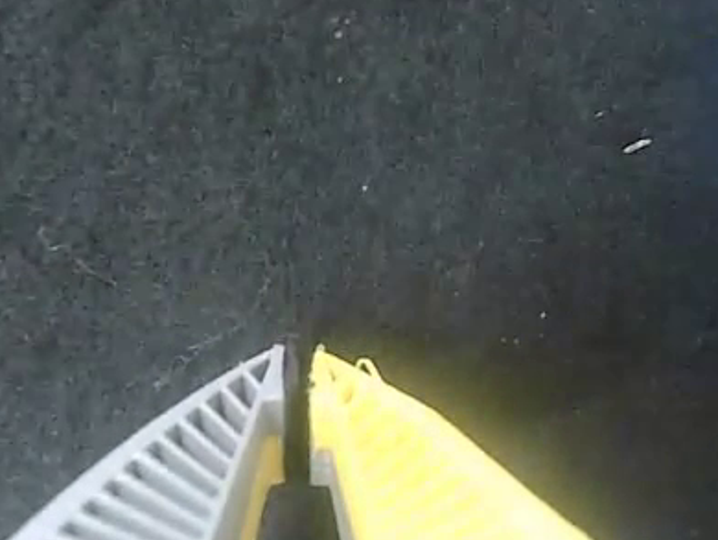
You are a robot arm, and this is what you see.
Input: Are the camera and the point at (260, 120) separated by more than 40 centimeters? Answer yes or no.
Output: No.
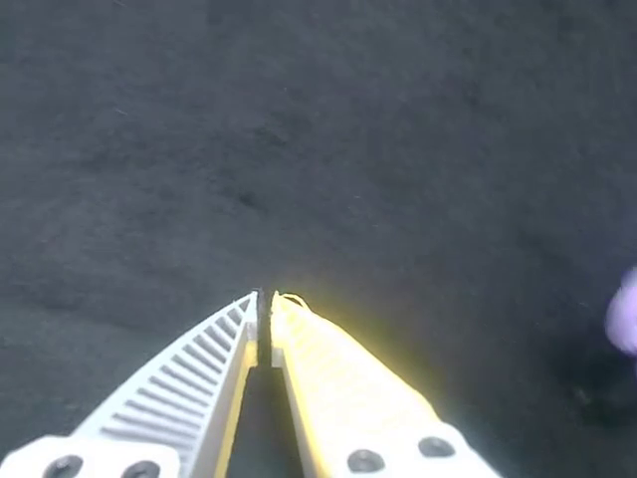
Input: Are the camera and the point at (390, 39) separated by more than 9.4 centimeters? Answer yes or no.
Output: Yes.
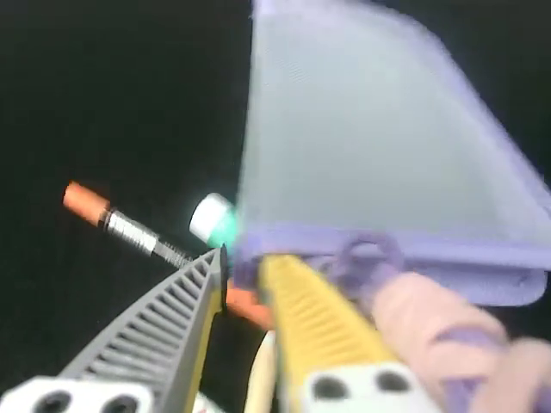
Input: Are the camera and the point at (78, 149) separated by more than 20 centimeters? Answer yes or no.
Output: Yes.
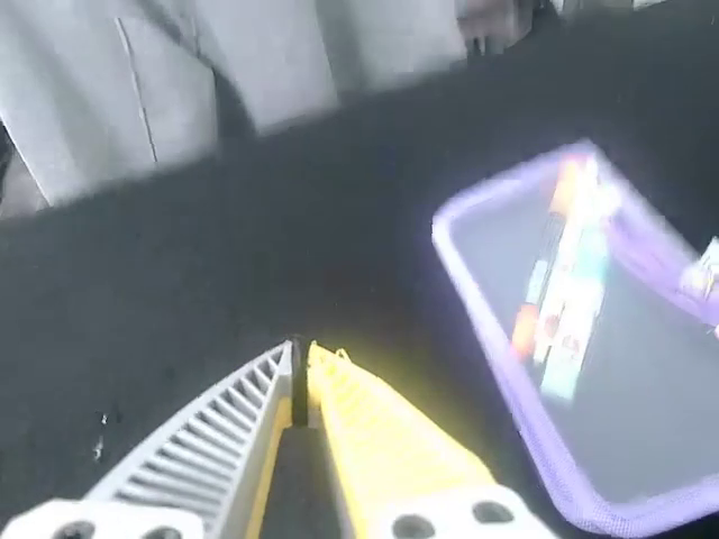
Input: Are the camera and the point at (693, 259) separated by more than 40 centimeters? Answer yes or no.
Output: No.
